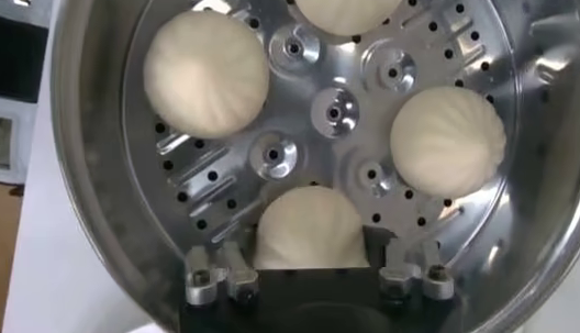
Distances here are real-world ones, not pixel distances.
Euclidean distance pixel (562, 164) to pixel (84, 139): 268 millimeters
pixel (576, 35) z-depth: 201 millimeters
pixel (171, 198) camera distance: 245 millimeters
